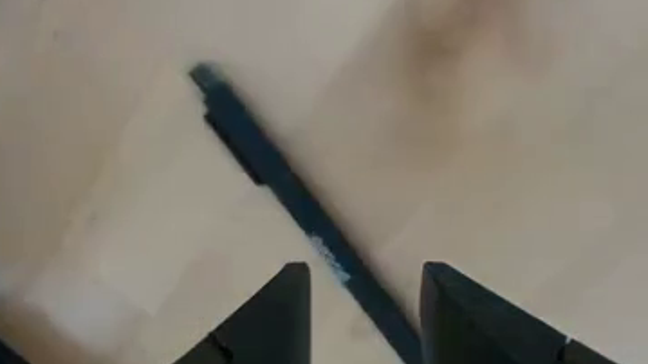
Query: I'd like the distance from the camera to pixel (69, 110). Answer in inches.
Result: 7.9
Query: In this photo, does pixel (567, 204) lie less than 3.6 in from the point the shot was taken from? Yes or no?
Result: no
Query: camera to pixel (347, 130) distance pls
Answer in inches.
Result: 7.2
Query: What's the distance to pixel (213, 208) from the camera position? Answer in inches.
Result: 7.9
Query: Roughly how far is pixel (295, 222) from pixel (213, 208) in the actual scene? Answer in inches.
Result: 1.1
